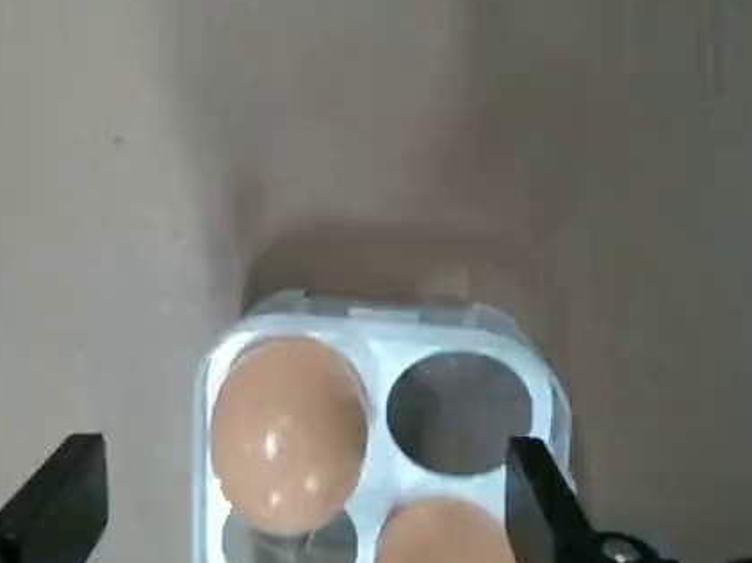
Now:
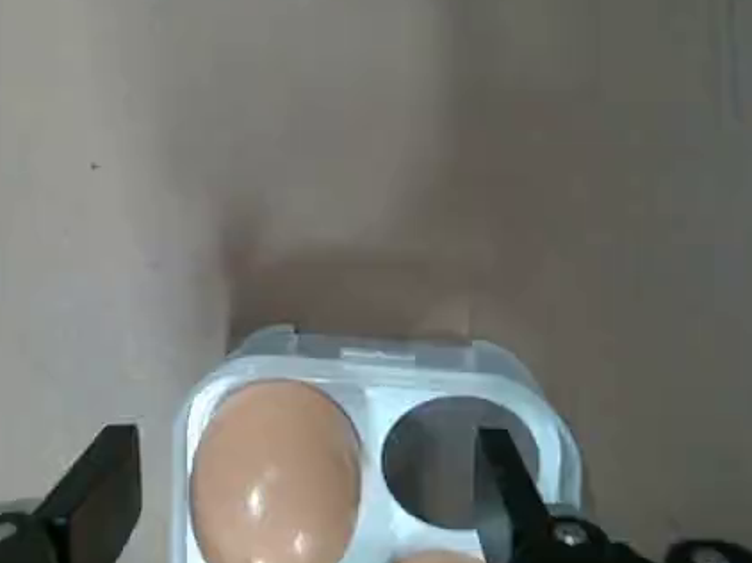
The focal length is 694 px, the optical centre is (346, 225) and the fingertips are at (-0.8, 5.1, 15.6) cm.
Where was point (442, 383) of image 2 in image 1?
[443, 340]
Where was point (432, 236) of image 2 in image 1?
[434, 205]
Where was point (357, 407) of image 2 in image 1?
[363, 361]
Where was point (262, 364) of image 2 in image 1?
[275, 322]
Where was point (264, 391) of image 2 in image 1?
[277, 347]
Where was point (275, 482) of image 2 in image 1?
[288, 429]
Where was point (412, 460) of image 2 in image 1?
[415, 411]
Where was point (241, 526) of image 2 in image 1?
[257, 468]
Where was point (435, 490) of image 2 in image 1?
[437, 439]
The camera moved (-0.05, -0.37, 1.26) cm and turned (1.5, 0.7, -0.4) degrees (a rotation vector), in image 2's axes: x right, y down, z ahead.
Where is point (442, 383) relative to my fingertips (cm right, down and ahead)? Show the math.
In image 1: (443, 340)
Lens distortion: small
Without the rotation = (443, 340) rotated by (-1.5, -0.7, 0.4) degrees = (434, 359)
Disparity in y = 359 - 383 = -24 px
Pixels from centre = 359 - 225 = 134 px
Depth = (focal length × move down - pixels from centre × move ahead) / disparity = (694 × (-0.37) - 134 × 1.26) / (-24) = (-256.78 - 168.84) / (-24) = -425.62 / (-24) = 17.7 cm
Right of the camera = (x - centre x) × depth / focal length = (442 - 346) × 17.7 / 694 = 2.4 cm
Down from the camera = (y - centre y) × depth / focal length = (383 - 225) × 17.7 / 694 = 4.0 cm
From the fingertips = (right, down, depth) - fingertips = (2.4, 4.0, 17.7) - (-0.8, 5.1, 15.6) = (3.2, -1.1, 2.1) cm
Between the fingers? no
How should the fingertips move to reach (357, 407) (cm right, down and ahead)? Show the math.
In image 1: (363, 361)
Lens distortion: small
Without the rotation = (363, 361) rotated by (-1.5, -0.7, 0.4) degrees = (354, 380)
Disparity in y = 380 - 407 = -27 px
Pixels from centre = 380 - 225 = 155 px
Depth = (focal length × move down - pixels from centre × move ahead) / disparity = (694 × (-0.37) - 155 × 1.26) / (-27) = (-256.78 - 195.3) / (-27) = -452.08 / (-27) = 16.7 cm
Right of the camera = (x - centre x) × depth / focal length = (357 - 346) × 16.7 / 694 = 0.3 cm
Down from the camera = (y - centre y) × depth / focal length = (407 - 225) × 16.7 / 694 = 4.4 cm
From the fingertips = (right, down, depth) - fingertips = (0.3, 4.4, 16.7) - (-0.8, 5.1, 15.6) = (1.1, -0.7, 1.1) cm
Between the fingers? maybe
